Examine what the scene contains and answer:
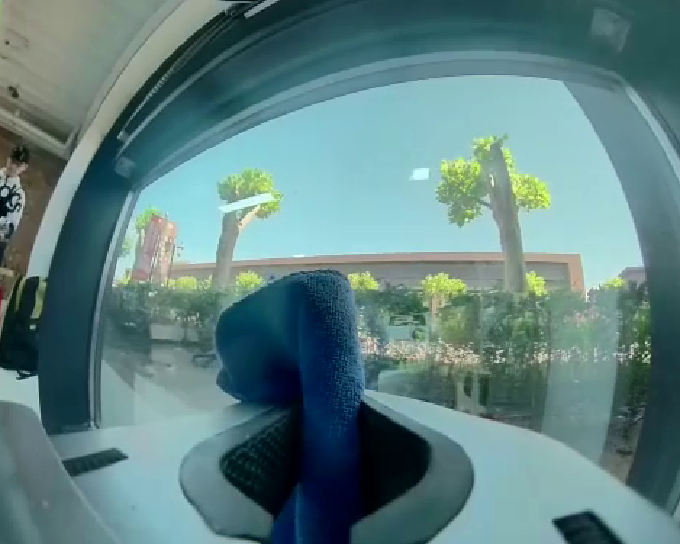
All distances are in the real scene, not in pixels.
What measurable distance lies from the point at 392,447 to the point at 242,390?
0.258ft

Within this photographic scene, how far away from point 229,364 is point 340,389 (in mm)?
62

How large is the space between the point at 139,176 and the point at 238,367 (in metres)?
0.572

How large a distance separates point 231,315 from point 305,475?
0.086 meters

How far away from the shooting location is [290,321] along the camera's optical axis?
0.330ft

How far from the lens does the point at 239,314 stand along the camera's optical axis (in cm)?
10.5

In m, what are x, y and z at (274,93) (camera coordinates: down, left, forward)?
(-0.239, 0.084, 0.241)

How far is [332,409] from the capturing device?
0.268 ft

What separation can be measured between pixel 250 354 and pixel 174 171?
1.475 feet

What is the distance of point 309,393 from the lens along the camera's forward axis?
3.30 inches

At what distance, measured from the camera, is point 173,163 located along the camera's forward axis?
1.138ft

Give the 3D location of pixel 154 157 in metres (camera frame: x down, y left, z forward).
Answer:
(-0.243, 0.380, 0.341)

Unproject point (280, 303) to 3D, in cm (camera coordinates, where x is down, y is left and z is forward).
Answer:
(1.6, 2.9, 10.4)

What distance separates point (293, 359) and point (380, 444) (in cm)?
5.4

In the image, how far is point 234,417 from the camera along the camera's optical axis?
65mm

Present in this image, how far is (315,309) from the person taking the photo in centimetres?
9.8

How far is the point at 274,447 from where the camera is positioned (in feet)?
0.221

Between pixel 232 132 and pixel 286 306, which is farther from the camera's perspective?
pixel 232 132

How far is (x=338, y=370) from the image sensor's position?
87mm
